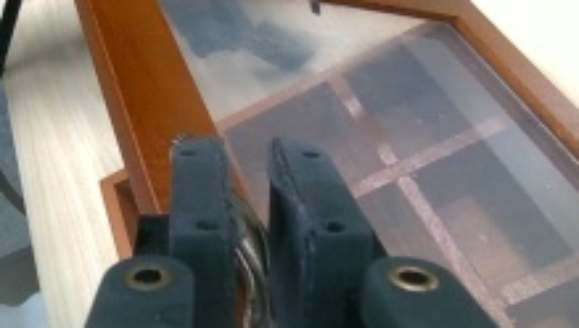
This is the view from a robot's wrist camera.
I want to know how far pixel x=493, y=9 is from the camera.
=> Roughly 35.9 centimetres.
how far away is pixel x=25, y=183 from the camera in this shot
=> That's 36.1 centimetres.
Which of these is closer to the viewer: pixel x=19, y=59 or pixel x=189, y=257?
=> Pixel x=189, y=257 is nearer.
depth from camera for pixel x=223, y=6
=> Around 23.1 centimetres.
